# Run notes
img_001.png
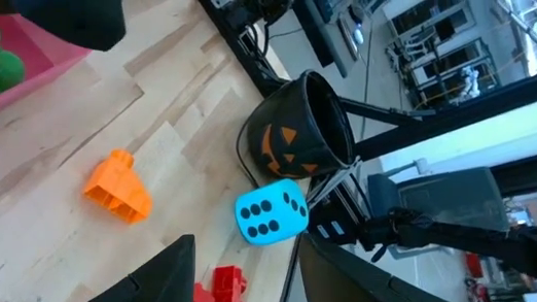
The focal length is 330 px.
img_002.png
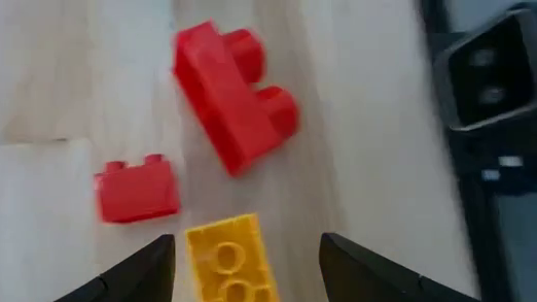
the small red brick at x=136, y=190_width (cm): 2.1
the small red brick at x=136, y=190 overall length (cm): 3.2
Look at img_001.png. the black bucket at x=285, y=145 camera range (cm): 52.3
